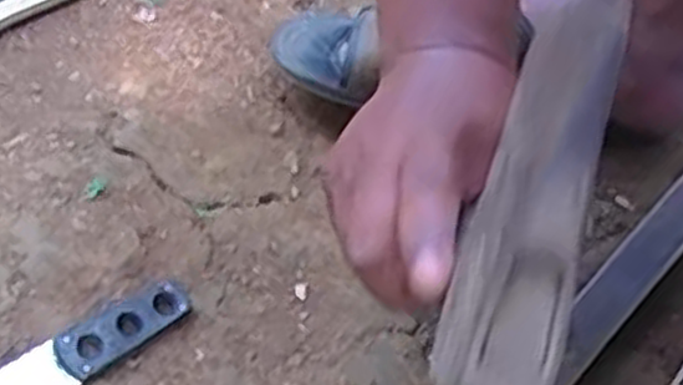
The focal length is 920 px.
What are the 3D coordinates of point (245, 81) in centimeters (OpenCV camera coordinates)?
(-6.9, -7.9, 65.5)

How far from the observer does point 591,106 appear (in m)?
0.264

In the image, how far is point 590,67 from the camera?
0.265 m

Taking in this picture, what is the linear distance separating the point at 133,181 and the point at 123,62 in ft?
0.402

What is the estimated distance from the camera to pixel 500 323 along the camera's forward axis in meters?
0.278

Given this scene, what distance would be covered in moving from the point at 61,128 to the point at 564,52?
1.311 feet

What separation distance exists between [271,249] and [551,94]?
306 mm

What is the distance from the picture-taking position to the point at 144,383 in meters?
0.479

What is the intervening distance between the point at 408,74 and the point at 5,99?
1.043ft

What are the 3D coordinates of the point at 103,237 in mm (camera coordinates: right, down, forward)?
(-138, 26, 521)

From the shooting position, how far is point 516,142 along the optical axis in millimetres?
293

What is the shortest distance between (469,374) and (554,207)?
0.055 m

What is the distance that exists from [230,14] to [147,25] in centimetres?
6.6

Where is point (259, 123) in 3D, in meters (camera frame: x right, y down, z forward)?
(-0.057, -0.047, 0.629)

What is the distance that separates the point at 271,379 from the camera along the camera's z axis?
1.650 feet

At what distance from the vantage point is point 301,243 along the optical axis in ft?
1.858

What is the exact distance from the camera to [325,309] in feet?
1.777

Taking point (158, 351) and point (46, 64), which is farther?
point (46, 64)

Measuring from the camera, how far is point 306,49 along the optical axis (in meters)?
0.629
